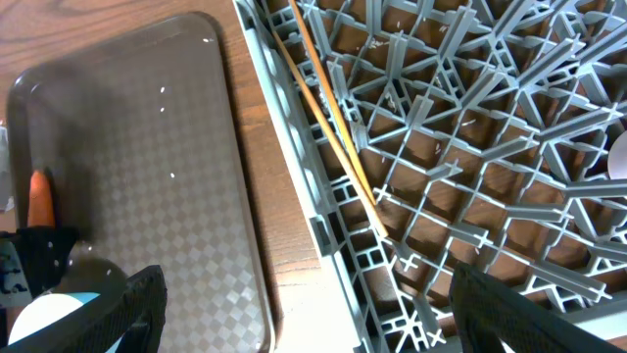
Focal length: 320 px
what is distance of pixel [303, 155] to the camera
259 mm
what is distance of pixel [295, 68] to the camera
328 mm
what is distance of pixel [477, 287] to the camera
81 mm
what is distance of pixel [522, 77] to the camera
283 mm
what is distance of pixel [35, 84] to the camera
418 mm
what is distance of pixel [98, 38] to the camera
408 mm
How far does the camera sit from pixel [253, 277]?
337 mm
